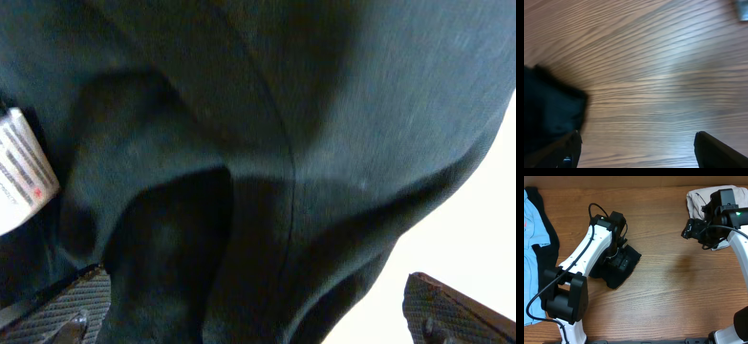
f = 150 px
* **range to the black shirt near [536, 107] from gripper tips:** 32.8 cm
